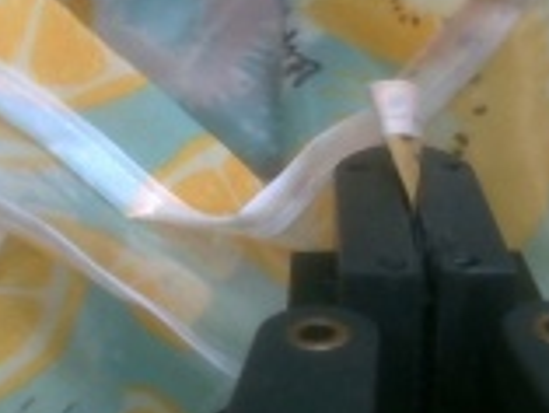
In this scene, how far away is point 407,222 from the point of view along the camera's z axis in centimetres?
8.9

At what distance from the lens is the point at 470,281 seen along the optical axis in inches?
3.05

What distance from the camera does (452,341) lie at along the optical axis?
3.10 inches

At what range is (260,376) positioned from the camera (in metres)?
0.066

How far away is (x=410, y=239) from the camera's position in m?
0.085

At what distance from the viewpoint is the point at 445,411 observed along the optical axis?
8.0 centimetres

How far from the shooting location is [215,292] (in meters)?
0.121

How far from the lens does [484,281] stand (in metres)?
0.077
